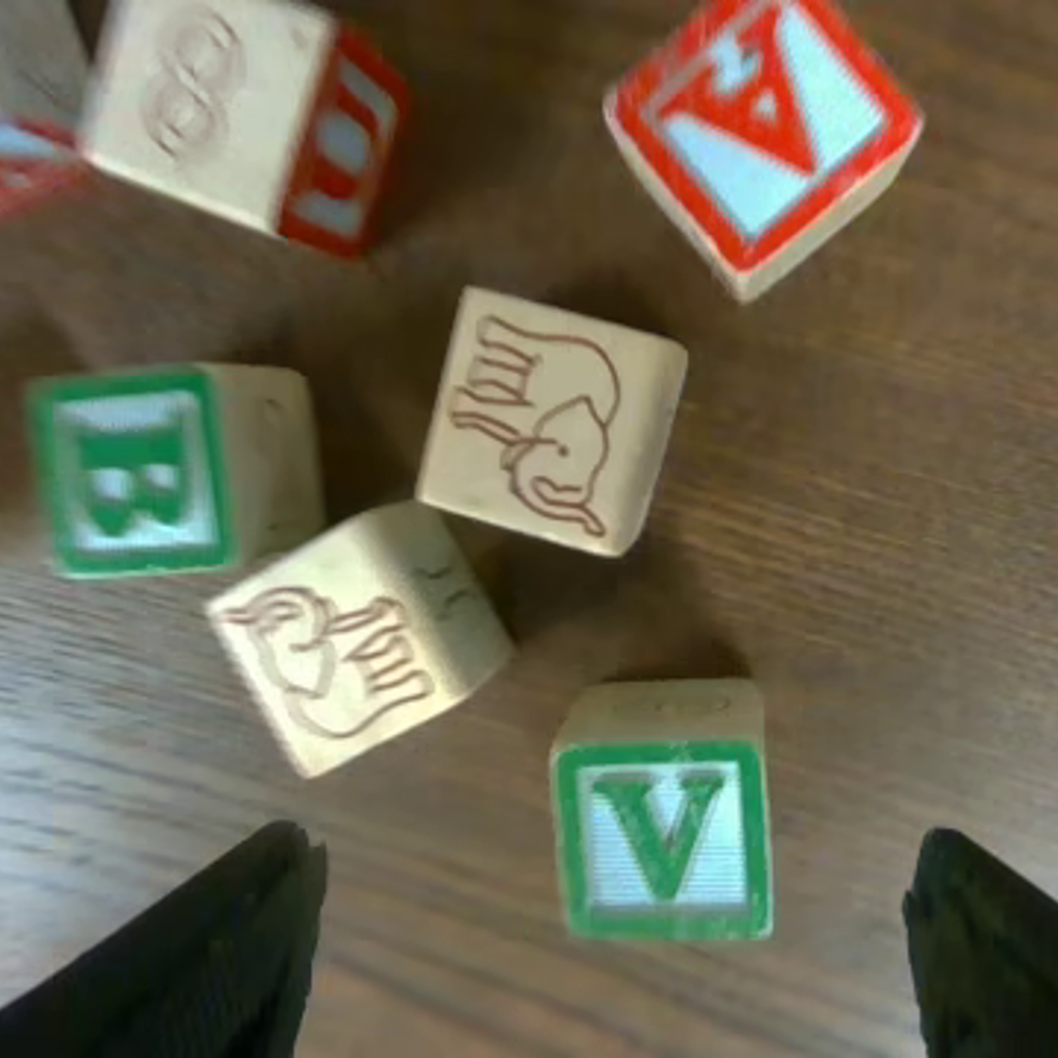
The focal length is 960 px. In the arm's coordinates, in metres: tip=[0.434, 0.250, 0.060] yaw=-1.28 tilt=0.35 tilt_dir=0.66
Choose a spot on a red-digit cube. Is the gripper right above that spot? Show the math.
Red-digit cube: at (765, 119)
Spot straight below the gripper: (645, 747)
Offset right in the image: about 0.015 m
Offset up in the image: about 0.084 m
Image right, in the arm's axes = (cos(yaw), sin(yaw)) = (cos(-1.28), sin(-1.28)) = (0.287, -0.958)
Image up, in the arm's axes = (-sin(yaw), cos(yaw)) = (0.958, 0.287)
Move = offset right * image right + offset up * image up = 0.015 * (0.287, -0.958) + 0.084 * (0.958, 0.287) = (0.085, 0.010) m
New position = tip + move = (0.434, 0.250) + (0.085, 0.010) = (0.519, 0.260) m
Distance to move = sqrt(0.085^2 + 0.010^2) = 0.086 m
Lined up (within 0.02 m)? 0.086 >= 0.02, so no
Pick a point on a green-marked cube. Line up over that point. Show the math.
Green-marked cube: at (659, 768)
Spot straight below the gripper: (645, 747)
Offset right in the image: about 0.001 m
Offset up in the image: about -0.002 m
Image right, in the arm's axes = (cos(yaw), sin(yaw)) = (cos(-1.28), sin(-1.28)) = (0.287, -0.958)
Image up, in the arm's axes = (-sin(yaw), cos(yaw)) = (0.958, 0.287)
Move = offset right * image right + offset up * image up = 0.001 * (0.287, -0.958) + (-0.002) * (0.958, 0.287) = (-0.002, -0.002) m
New position = tip + move = (0.434, 0.250) + (-0.002, -0.002) = (0.432, 0.248) m
Distance to move = sqrt((-0.002)^2 + (-0.002)^2) = 0.003 m
Lined up to begin with (within 0.02 m)? 0.003 < 0.02, so yes
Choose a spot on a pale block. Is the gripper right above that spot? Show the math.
Pale block: at (562, 383)
Spot straight below the gripper: (645, 747)
Offset right in the image: about -0.012 m
Offset up in the image: about 0.051 m
Image right, in the arm's axes = (cos(yaw), sin(yaw)) = (cos(-1.28), sin(-1.28)) = (0.287, -0.958)
Image up, in the arm's axes = (-sin(yaw), cos(yaw)) = (0.958, 0.287)
Move = offset right * image right + offset up * image up = -0.012 * (0.287, -0.958) + 0.051 * (0.958, 0.287) = (0.045, 0.026) m
New position = tip + move = (0.434, 0.250) + (0.045, 0.026) = (0.479, 0.276) m
Distance to move = sqrt(0.045^2 + 0.026^2) = 0.052 m
Lined up (within 0.02 m)? 0.052 >= 0.02, so no
